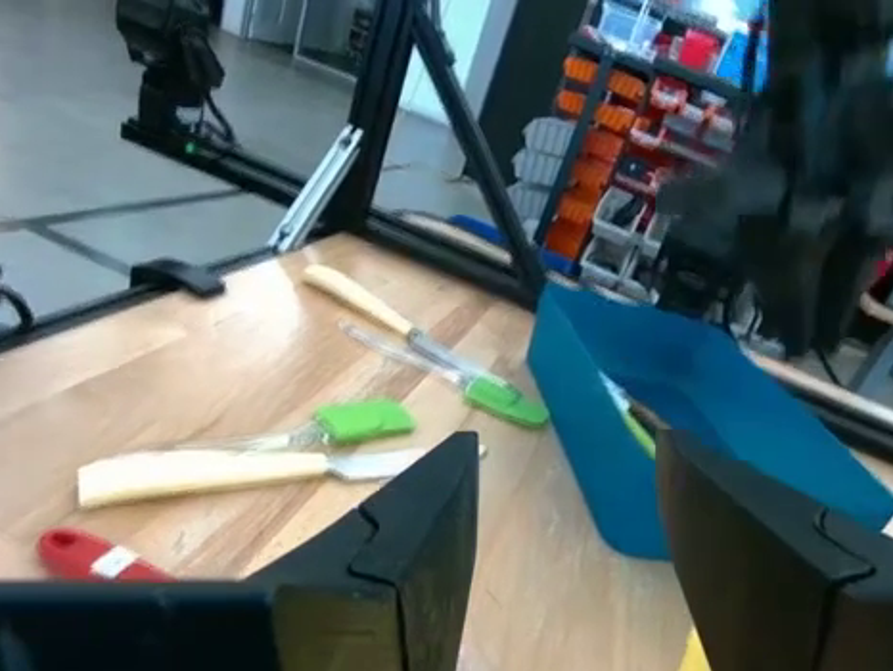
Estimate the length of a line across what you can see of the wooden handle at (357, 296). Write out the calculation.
Real size: about 10.9 cm
Endpoints: (308, 268), (413, 328)
Size in pixels = sqrt((413 - 308)^2 + (328 - 268)^2) = 121 px
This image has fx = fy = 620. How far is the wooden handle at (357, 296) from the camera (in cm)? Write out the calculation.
Depth = focal length * real size / size in pixels = 620 * 10.9 / 121 = 55.9 cm
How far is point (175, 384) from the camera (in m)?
0.360
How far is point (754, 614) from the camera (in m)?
0.073
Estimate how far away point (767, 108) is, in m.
0.323
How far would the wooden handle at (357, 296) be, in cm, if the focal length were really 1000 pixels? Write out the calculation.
Depth = focal length * real size / size in pixels = 1000 * 10.9 / 121 = 90.1 cm
